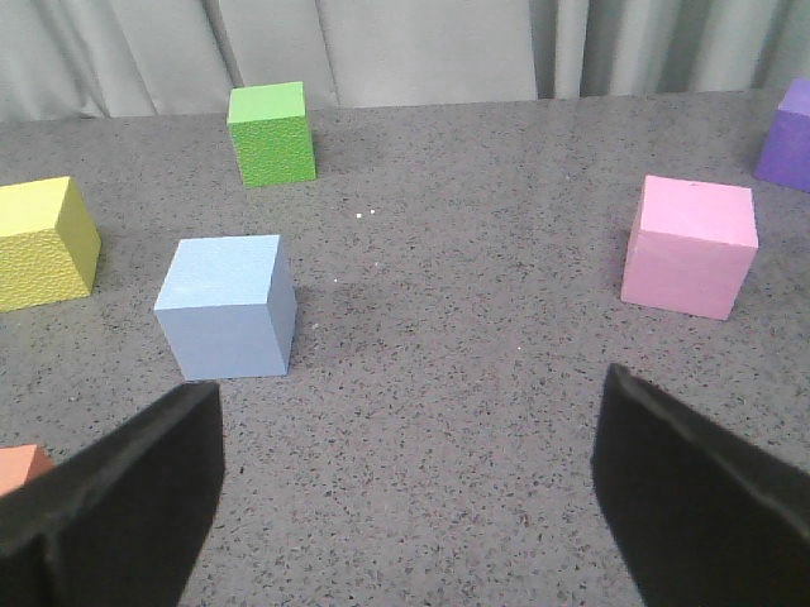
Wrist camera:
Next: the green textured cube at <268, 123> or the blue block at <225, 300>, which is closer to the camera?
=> The blue block
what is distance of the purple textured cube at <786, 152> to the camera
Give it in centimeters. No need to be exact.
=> About 47cm
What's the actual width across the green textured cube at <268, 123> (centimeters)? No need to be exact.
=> About 6cm
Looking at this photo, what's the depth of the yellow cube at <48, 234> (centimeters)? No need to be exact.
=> About 40cm
